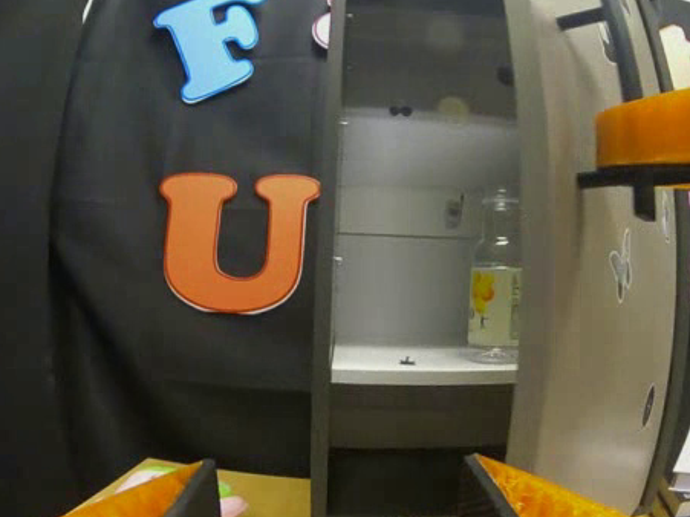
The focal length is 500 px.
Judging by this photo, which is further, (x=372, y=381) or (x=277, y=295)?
(x=277, y=295)

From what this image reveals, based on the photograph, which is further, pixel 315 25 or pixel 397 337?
pixel 315 25

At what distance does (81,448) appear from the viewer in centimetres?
87.7

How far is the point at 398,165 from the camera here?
2.278 ft

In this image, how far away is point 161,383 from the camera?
87.1 centimetres

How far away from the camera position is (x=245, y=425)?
0.857 m

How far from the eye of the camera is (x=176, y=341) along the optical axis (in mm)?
872

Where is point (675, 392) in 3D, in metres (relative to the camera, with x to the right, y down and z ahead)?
(0.343, 0.161, 0.409)

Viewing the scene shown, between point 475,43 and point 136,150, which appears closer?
point 475,43

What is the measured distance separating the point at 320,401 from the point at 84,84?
92.3 centimetres

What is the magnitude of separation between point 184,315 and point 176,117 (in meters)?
0.455

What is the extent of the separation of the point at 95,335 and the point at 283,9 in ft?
2.895

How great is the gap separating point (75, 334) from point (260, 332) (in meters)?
0.400

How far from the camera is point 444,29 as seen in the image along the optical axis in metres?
0.697

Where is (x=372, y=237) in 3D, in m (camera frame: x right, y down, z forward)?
(0.039, -0.033, 0.694)

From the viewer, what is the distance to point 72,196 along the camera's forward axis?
0.881 meters

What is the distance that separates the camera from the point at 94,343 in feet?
2.912
